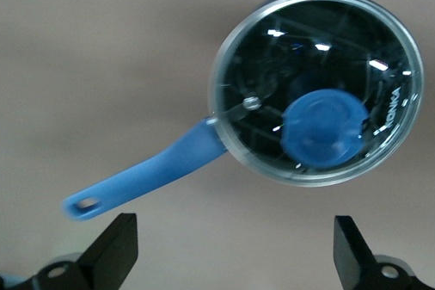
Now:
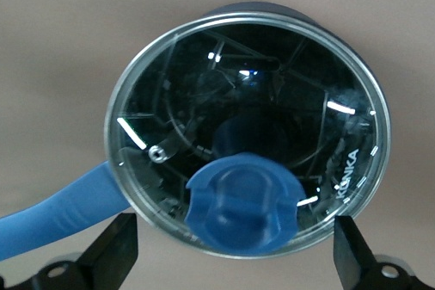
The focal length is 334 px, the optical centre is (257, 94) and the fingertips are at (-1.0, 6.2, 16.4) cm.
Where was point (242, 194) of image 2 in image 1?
[320, 121]
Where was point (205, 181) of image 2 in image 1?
[297, 111]
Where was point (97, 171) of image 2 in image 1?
[199, 127]
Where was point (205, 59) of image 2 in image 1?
[268, 36]
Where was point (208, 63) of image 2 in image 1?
[271, 39]
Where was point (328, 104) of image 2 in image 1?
[373, 57]
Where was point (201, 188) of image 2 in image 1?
[294, 116]
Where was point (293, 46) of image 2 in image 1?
[339, 18]
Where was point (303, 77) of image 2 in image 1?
[348, 41]
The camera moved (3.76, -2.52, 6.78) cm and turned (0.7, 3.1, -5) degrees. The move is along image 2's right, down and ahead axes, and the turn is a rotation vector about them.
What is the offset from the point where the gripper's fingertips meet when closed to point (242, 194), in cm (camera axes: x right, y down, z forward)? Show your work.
Same point in image 1: (320, 121)
Lens distortion: small
With the camera's turn undone = (320, 121) rotated by (-0.7, -3.1, 5) degrees = (299, 129)
Disparity in y = 129 - 194 = -65 px
Pixels from centre = 129 - 94 = 35 px
Depth = (focal length × move down - pixels from centre × move ahead) / disparity = (334 × (-2.52) - 35 × 6.78) / (-65) = (-841.68 - 237.3) / (-65) = -1078.98 / (-65) = 16.6 cm
Right of the camera = (x - centre x) × depth / focal length = (242 - 257) × 16.6 / 334 = -0.7 cm
Down from the camera = (y - centre y) × depth / focal length = (194 - 94) × 16.6 / 334 = 5.0 cm
Offset = (right, down, depth) - fingertips = (-0.7, 5.0, 16.6) - (-1.0, 6.2, 16.4) = (0.3, -1.2, 0.2) cm
Between the fingers? maybe
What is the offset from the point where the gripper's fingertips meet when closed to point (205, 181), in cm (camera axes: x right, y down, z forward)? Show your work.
Same point in image 1: (297, 111)
Lens distortion: small
With the camera's turn undone = (297, 111) rotated by (-0.7, -3.1, 5) degrees = (277, 118)
Disparity in x = 277 - 205 = 72 px
Pixels from centre = 277 - 257 = 20 px
Depth = (focal length × move right - pixels from centre × move ahead) / disparity = (334 × 3.76 - 20 × 6.78) / 72 = (1255.84 - 135.6) / 72 = 1120.24 / 72 = 15.6 cm
Right of the camera = (x - centre x) × depth / focal length = (205 - 257) × 15.6 / 334 = -2.4 cm
Down from the camera = (y - centre y) × depth / focal length = (181 - 94) × 15.6 / 334 = 4.1 cm
Offset = (right, down, depth) - fingertips = (-2.4, 4.1, 15.6) - (-1.0, 6.2, 16.4) = (-1.4, -2.1, -0.8) cm
Between the fingers? no
